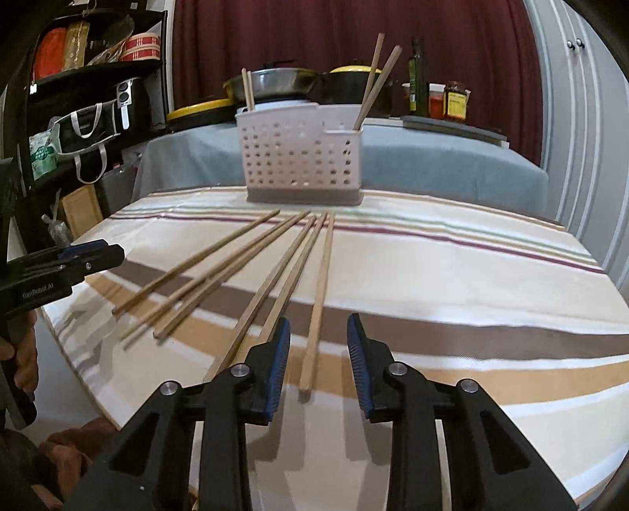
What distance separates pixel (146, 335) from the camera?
approx. 14.4cm

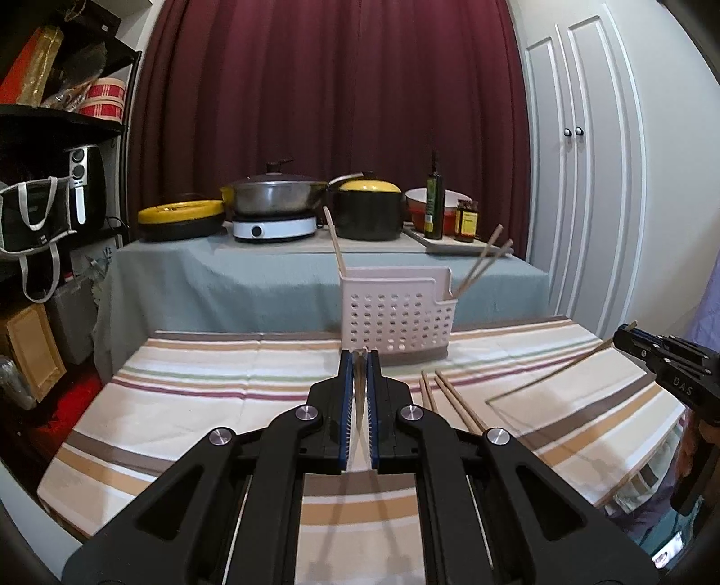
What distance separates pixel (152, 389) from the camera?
approx. 31.7cm

